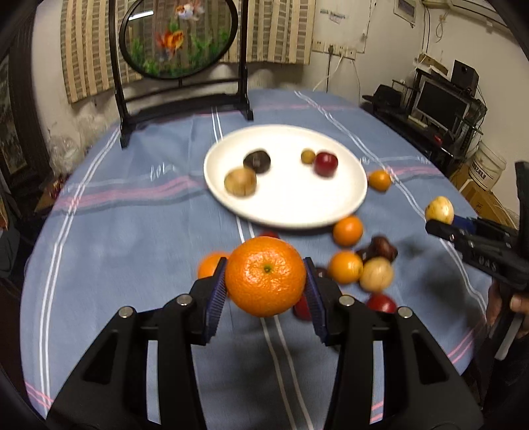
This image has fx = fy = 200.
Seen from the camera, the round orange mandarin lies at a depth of 4 inches.
